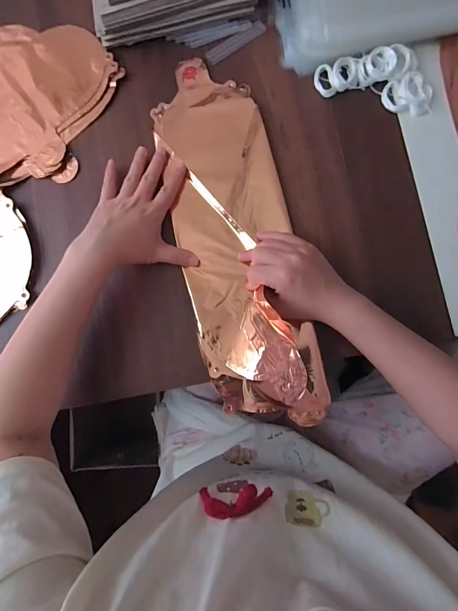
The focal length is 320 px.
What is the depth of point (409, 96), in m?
0.37
